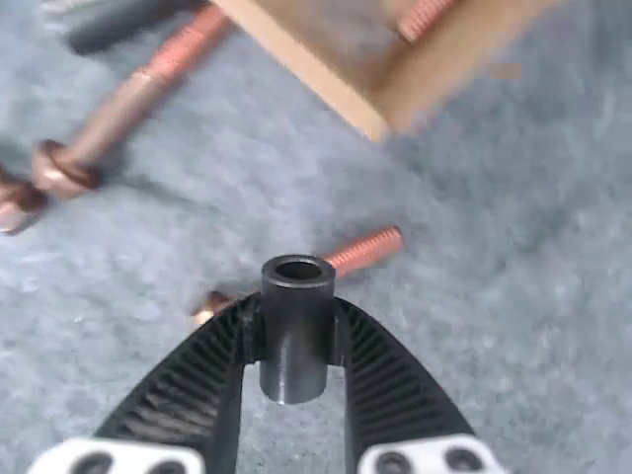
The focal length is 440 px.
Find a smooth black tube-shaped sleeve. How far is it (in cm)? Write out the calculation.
Position in the image: (297, 281)
Endpoints: (293, 403), (299, 254)
Apparent size = √((299 − 293)² + (403 − 254)²) = 149 px
Actual size ≈ 3.9 cm
Distance = focal length × actual size ÷ apparent size = 440 × 3.9 ÷ 149 = 11.5 cm
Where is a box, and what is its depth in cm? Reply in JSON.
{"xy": [341, 46], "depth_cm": 13.2}
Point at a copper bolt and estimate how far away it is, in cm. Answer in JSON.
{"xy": [64, 172], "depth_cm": 13.5}
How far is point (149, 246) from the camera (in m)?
0.150
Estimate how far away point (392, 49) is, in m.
0.132
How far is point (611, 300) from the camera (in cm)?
15.4
